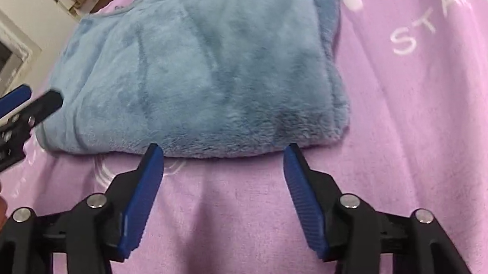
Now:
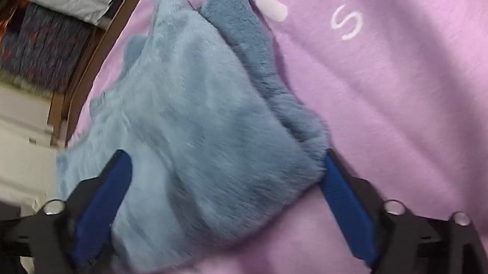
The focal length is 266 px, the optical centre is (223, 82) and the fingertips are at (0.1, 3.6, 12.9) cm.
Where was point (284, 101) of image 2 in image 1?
[332, 66]
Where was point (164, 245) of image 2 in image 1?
[164, 130]
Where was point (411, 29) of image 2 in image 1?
[448, 74]
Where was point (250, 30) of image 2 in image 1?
[329, 1]
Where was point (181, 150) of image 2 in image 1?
[235, 59]
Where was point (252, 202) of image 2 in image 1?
[274, 127]
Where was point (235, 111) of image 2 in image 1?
[301, 49]
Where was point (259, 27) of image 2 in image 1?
[335, 4]
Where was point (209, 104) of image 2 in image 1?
[281, 34]
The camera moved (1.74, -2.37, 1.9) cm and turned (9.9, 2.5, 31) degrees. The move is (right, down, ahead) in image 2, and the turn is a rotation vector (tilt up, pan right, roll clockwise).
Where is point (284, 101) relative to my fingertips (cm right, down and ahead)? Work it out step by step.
In image 1: (332, 66)
Lens distortion: too large to triangulate
Estimated depth ≈ 13.4 cm
Right of the camera = (x - centre x) × depth / focal length = (284 - 223) × 13.4 / 266 = 3.1 cm
Down from the camera = (y - centre y) × depth / focal length = (101 - 82) × 13.4 / 266 = 1.0 cm
From the fingertips = (right, down, depth) - fingertips = (3.1, 1.0, 13.4) - (0.1, 3.6, 12.9) = (3.0, -2.6, 0.5) cm
Between the fingers? no
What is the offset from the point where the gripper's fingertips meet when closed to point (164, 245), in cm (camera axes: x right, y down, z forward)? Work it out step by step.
In image 1: (164, 130)
Lens distortion: too large to triangulate
Estimated depth ≈ 13.4 cm
Right of the camera ≈ -3.6 cm
Down from the camera ≈ 9.8 cm
From the fingertips = (right, down, depth) - fingertips = (-3.6, 9.8, 13.4) - (0.1, 3.6, 12.9) = (-3.7, 6.2, 0.5) cm
Between the fingers? no
